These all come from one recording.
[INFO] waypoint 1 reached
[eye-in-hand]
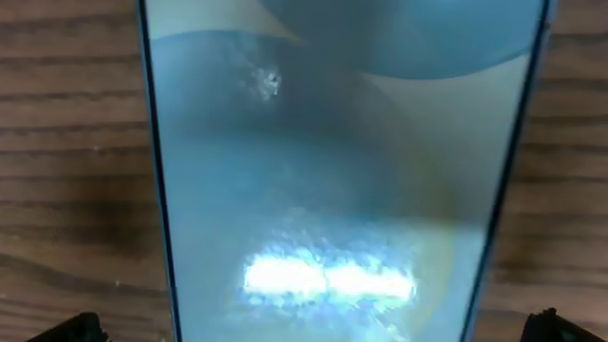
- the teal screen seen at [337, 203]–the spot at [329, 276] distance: 2.0 cm.
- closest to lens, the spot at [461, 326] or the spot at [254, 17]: The spot at [254, 17].
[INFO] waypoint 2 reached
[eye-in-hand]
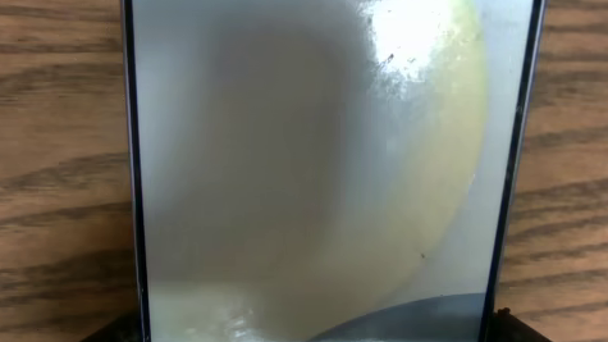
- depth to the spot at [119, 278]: 9.3 cm.
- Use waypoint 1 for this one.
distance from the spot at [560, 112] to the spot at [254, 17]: 6.7 cm.
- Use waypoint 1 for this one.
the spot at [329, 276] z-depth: 10.0 cm.
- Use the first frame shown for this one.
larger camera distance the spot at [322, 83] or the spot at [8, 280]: The spot at [8, 280].
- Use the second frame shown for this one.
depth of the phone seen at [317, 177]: 7.7 cm.
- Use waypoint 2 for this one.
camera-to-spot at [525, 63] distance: 7.5 cm.
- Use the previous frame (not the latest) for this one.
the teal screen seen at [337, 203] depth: 9.3 cm.
